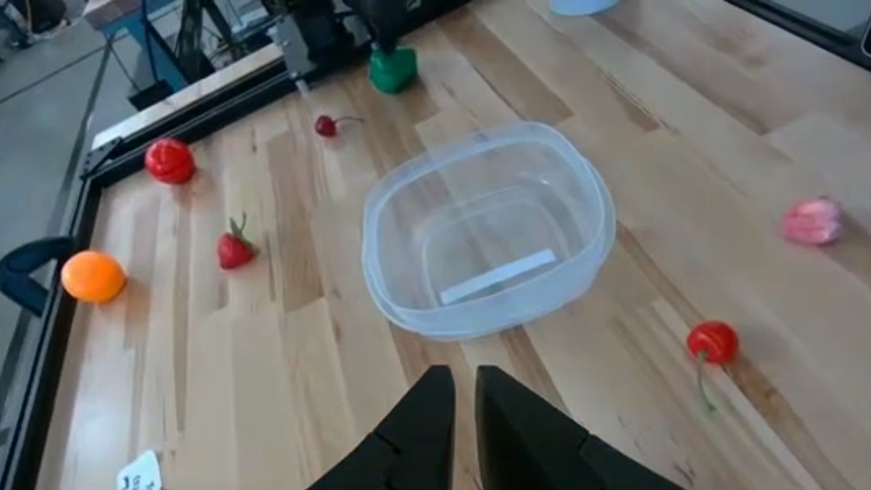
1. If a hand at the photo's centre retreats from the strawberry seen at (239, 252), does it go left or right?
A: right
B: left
A
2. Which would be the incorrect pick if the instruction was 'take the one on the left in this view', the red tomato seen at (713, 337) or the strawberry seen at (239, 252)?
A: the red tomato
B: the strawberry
A
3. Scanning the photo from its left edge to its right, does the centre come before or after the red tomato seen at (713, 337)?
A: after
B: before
B
